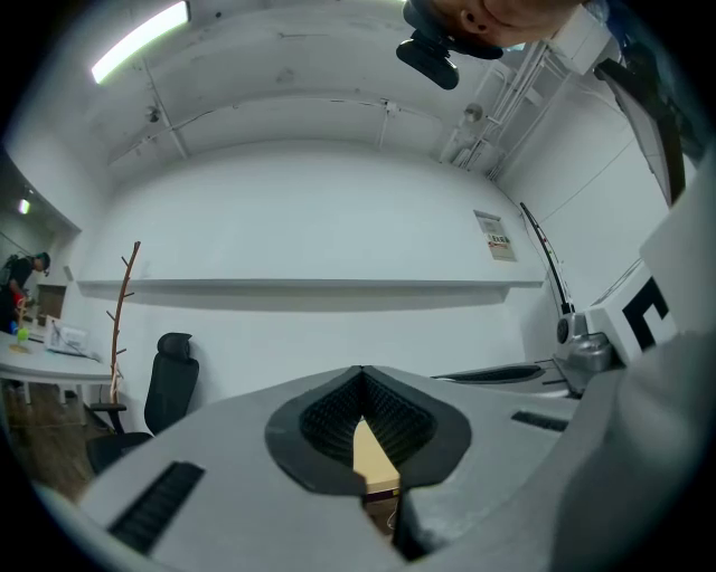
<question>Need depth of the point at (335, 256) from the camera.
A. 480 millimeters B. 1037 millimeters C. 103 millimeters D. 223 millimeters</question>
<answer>B. 1037 millimeters</answer>
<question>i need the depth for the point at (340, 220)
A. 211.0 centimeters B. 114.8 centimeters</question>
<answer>B. 114.8 centimeters</answer>
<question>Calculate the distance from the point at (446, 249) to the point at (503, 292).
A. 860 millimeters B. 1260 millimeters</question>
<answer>A. 860 millimeters</answer>
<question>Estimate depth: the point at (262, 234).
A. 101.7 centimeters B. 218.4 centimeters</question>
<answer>A. 101.7 centimeters</answer>
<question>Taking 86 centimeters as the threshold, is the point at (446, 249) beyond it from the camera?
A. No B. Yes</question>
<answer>B. Yes</answer>
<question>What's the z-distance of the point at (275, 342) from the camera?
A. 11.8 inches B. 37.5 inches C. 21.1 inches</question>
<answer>B. 37.5 inches</answer>
